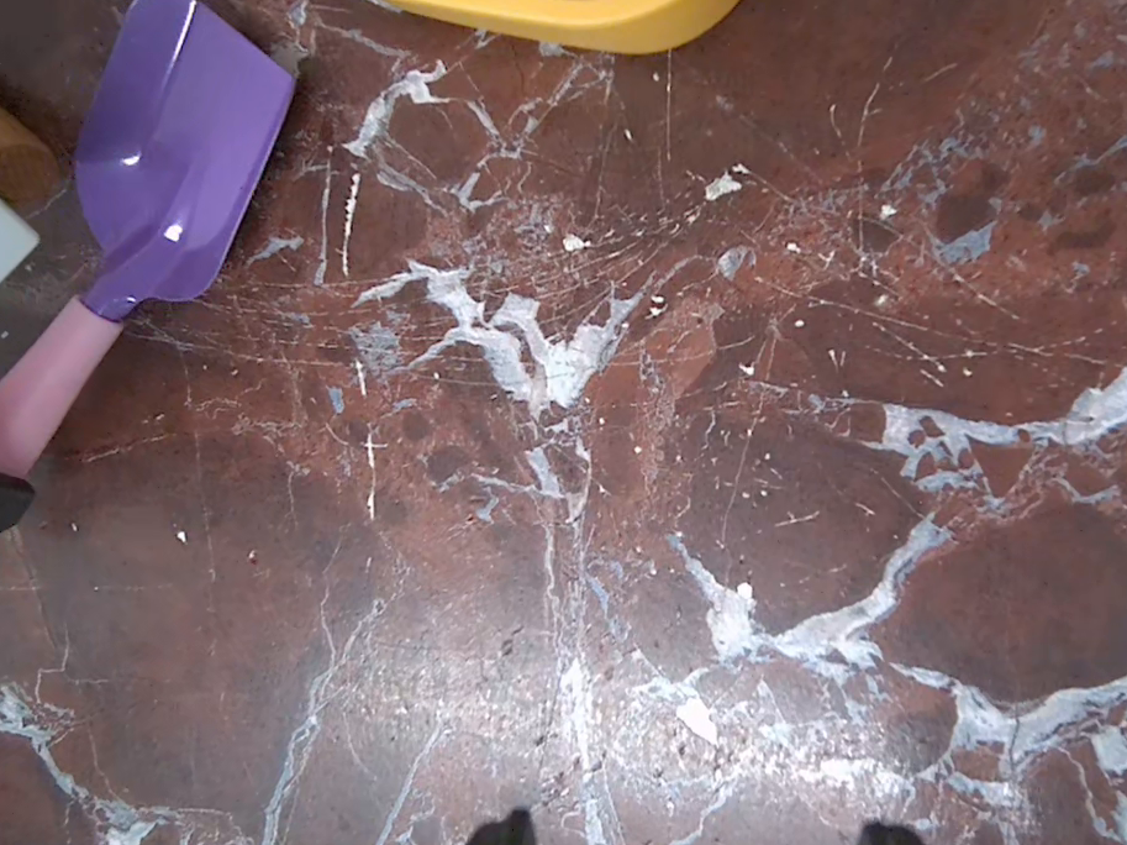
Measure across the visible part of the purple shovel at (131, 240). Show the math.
Real size ≈ 15.2 cm
Edge pixels: (44, 449), (223, 23)
Apparent size = √((223 - 44)² + (449 - 23)²) = 462 px
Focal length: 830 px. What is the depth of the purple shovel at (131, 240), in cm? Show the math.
Distance = focal length × real size / apparent size = 830 × 15.2 / 462 = 27.3 cm
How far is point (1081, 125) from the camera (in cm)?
24.4
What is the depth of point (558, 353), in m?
0.273
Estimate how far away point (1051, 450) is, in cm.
25.0
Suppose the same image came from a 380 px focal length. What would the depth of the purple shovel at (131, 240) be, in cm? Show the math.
Distance = focal length × real size / apparent size = 380 × 15.2 / 462 = 12.5 cm
